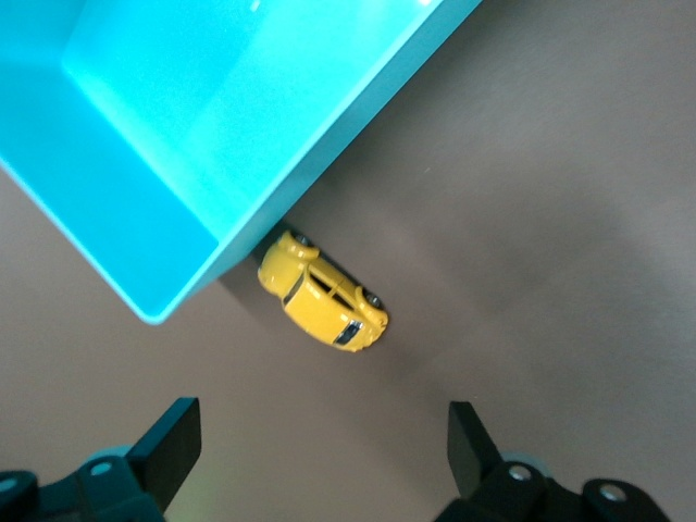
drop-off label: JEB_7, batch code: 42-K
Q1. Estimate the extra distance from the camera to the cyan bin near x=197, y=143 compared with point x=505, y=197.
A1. 56 mm

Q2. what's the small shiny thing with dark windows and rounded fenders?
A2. it's a toy car.

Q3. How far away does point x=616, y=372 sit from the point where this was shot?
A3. 280 mm

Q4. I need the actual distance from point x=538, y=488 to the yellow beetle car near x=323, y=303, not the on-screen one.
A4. 212 mm

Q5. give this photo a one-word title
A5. parked

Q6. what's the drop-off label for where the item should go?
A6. it's JEB_7

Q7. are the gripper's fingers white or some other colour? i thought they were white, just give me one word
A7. black

